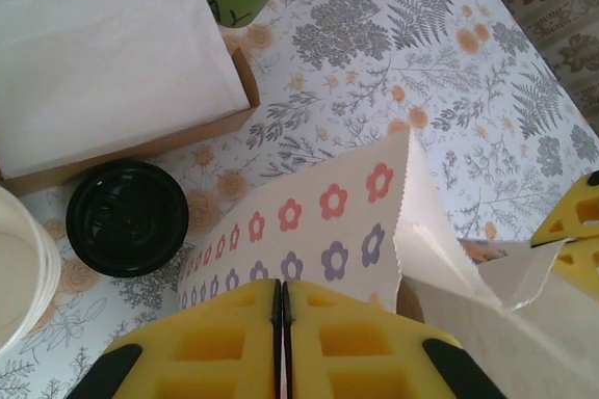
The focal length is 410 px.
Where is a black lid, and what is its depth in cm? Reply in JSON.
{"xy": [127, 216], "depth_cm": 32.1}
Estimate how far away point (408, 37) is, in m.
0.544
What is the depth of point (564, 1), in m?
0.647
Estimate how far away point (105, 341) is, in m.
0.311
